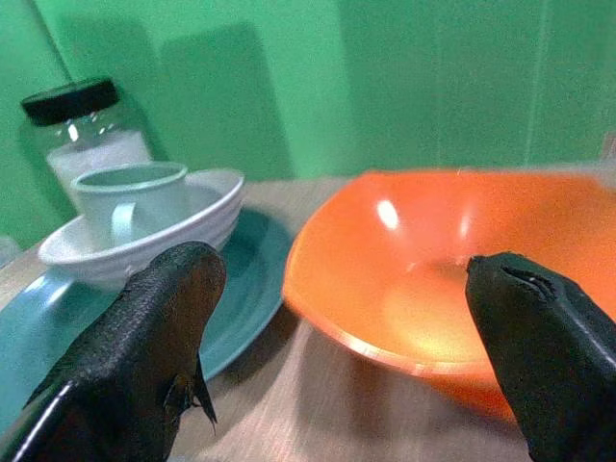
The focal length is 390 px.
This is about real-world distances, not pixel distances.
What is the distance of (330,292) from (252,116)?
0.268 meters

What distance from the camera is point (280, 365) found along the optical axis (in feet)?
0.749

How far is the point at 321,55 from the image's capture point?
366mm

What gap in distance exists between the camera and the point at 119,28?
40.1cm

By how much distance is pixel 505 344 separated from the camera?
0.269 ft

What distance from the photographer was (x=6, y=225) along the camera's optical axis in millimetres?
407

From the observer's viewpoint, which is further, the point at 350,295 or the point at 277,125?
the point at 277,125

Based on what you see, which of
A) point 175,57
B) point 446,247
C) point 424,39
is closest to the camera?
point 446,247

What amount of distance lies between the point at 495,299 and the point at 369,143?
333 mm

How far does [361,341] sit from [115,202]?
0.587 feet

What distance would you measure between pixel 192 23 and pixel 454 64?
0.820 ft

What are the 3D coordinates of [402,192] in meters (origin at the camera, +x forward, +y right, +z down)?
(0.276, 0.064, -0.028)

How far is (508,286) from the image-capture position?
0.080 metres

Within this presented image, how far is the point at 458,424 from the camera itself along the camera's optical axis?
0.181m

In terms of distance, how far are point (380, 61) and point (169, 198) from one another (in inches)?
8.89

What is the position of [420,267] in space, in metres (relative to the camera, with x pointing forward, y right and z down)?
(0.265, 0.073, 0.024)

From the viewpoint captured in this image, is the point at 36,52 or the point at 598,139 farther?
the point at 36,52

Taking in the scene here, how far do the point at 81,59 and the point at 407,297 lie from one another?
17.10 inches

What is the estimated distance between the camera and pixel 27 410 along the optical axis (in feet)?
0.174

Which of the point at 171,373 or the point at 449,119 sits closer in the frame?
the point at 171,373

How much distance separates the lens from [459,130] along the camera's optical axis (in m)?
0.369

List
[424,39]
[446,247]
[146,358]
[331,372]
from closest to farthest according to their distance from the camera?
[146,358] < [331,372] < [446,247] < [424,39]

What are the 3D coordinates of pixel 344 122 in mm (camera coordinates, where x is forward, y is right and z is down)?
(395, 33, -109)
